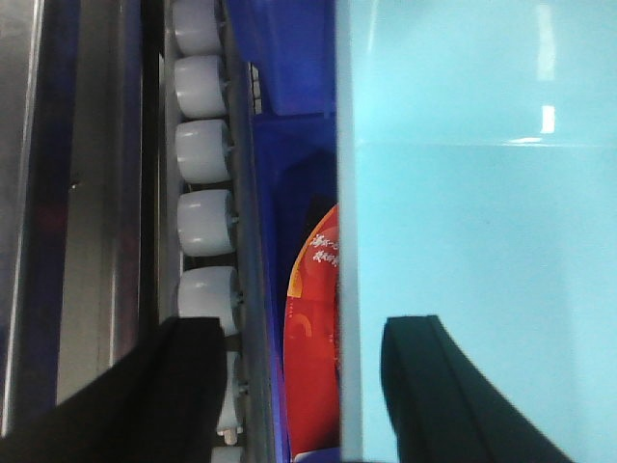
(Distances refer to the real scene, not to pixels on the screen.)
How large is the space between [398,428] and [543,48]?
0.19m

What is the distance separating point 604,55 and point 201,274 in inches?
8.33

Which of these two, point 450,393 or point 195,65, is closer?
point 450,393

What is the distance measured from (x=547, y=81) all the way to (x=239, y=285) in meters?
0.18

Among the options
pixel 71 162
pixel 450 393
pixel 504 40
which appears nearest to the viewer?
pixel 450 393

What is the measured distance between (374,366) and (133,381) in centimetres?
15.0

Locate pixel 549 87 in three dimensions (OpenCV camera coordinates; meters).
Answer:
(0.122, -0.058, 0.228)

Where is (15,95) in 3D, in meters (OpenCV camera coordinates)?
(-0.133, -0.055, 0.232)

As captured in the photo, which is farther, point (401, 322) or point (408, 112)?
point (408, 112)

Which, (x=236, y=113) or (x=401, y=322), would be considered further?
(x=236, y=113)

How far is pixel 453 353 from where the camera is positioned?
0.09 meters

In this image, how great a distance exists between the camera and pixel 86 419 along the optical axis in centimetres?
7.4

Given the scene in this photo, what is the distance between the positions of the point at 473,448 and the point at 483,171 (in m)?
0.19

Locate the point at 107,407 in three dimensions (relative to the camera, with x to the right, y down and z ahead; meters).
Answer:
(-0.030, 0.032, 0.077)

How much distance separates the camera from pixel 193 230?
247mm

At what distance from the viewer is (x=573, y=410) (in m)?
0.21

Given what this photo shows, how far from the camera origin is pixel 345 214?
130 mm

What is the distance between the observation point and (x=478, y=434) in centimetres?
7.3

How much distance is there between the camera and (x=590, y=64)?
21.8 cm

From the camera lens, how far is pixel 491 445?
0.07 m

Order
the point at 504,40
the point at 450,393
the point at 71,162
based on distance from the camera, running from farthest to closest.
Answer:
the point at 71,162 → the point at 504,40 → the point at 450,393

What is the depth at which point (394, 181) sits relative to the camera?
0.785 feet

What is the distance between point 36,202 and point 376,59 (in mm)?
171
